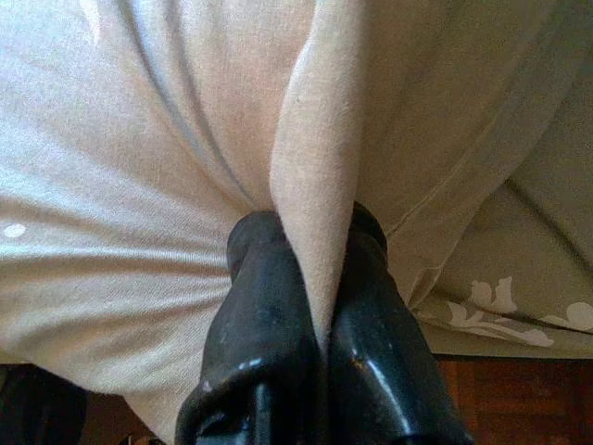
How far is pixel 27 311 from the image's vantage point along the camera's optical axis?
10.3cm

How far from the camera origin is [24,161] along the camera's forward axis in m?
0.096

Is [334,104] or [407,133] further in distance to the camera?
[407,133]

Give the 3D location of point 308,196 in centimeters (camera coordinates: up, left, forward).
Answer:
(0.4, -0.2, 6.0)

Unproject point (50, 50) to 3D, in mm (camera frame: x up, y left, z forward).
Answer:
(44, 62, 95)

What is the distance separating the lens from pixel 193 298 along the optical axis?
0.102m

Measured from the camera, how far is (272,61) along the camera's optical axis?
0.242 ft

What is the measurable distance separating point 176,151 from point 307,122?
0.046 m

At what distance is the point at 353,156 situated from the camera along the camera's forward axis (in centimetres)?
6.1

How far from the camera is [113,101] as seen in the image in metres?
0.095

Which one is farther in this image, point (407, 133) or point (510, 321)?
point (510, 321)

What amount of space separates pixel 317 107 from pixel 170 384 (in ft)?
0.277

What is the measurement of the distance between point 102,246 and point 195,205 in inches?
1.08

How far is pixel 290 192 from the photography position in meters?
0.063

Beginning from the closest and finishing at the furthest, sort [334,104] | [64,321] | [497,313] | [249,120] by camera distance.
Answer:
[334,104]
[249,120]
[64,321]
[497,313]

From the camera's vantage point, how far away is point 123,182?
0.098m

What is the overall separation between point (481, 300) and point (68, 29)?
0.739ft

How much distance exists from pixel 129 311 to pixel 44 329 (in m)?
0.025

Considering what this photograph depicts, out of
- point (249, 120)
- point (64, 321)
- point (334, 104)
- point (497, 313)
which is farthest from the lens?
point (497, 313)

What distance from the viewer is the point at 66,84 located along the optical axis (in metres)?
0.096

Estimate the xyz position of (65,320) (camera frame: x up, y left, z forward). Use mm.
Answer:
(-28, 63, 103)

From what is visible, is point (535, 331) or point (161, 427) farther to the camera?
point (535, 331)

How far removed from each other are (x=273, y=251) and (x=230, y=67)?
0.141 feet
